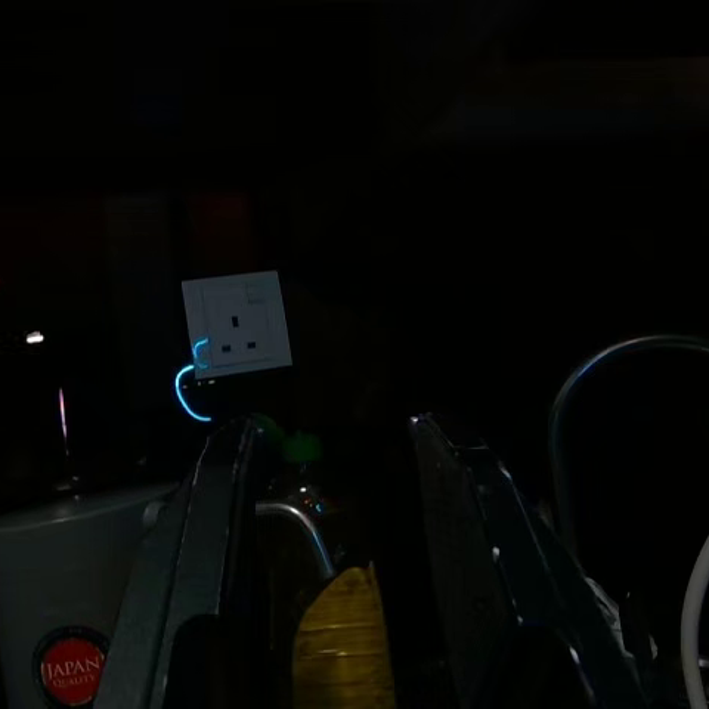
1. Tell me how wide the wall socket is.
0.083 m
2. What's the distance from my viewpoint to the wall socket?
0.513 m
3. what is distance of the red label to the camera
0.335 m
